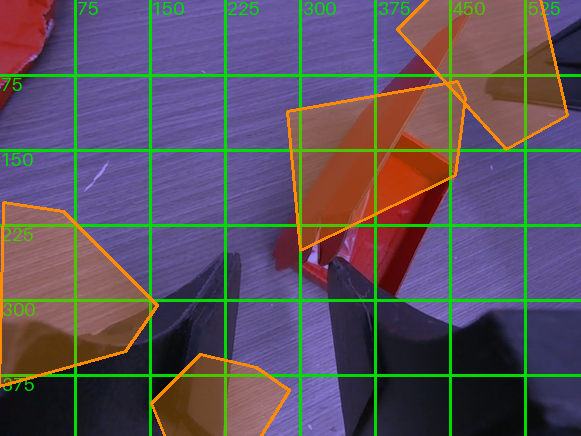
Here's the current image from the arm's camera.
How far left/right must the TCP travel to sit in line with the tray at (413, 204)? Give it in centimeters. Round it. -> Right by 10 cm.
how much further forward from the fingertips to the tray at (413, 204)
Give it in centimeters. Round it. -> 10 cm.
